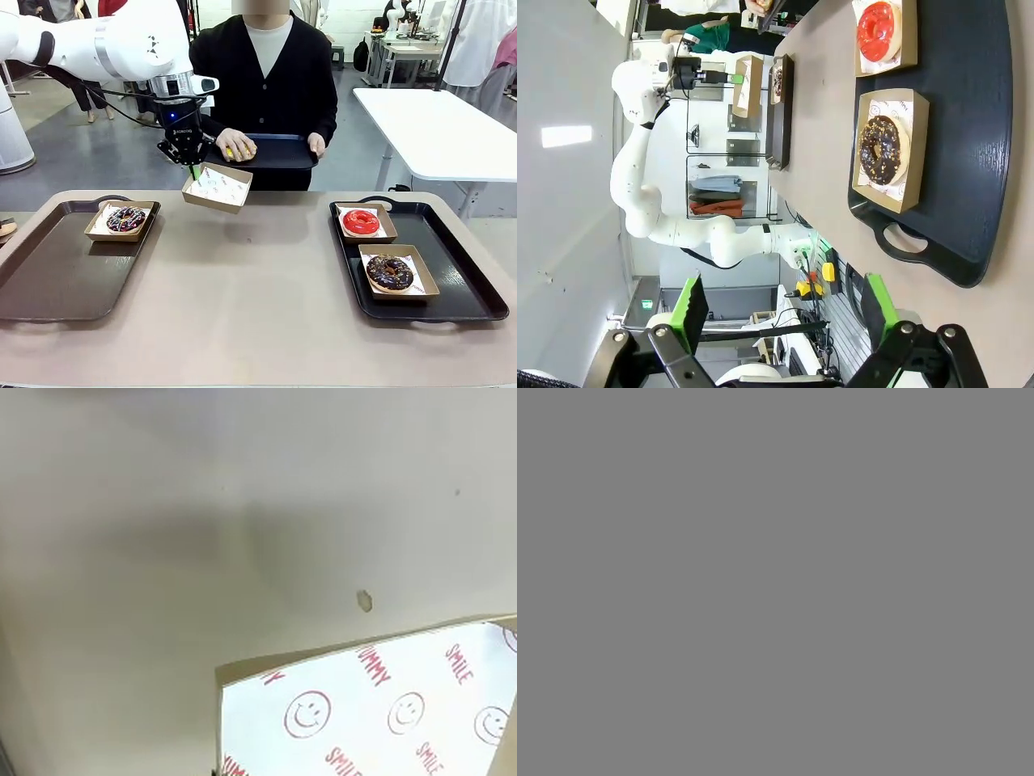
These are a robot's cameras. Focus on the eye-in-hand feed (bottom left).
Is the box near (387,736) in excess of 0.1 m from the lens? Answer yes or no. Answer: Yes.
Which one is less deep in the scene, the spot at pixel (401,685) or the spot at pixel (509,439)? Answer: The spot at pixel (401,685).
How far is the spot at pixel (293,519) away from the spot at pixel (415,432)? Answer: 0.101 m.
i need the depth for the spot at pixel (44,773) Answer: 0.321 m.
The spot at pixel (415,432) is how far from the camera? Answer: 0.318 m.
